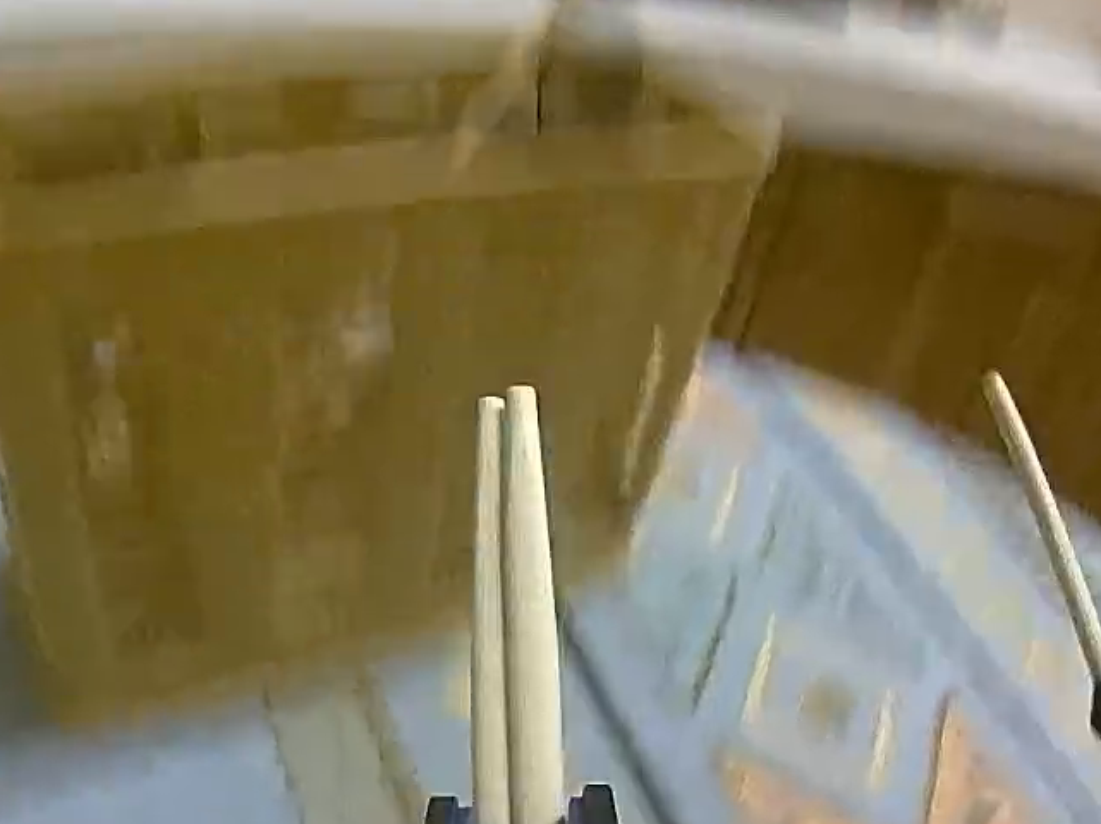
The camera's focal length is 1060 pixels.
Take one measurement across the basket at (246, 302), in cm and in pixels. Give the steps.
True size ≈ 14.0 cm
Edges: (335, 76), (447, 626)
Apparent size = √((447 - 335)² + (626 - 76)²) = 561 px
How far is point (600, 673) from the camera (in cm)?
27.9
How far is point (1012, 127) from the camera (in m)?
0.576
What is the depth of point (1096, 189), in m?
0.668
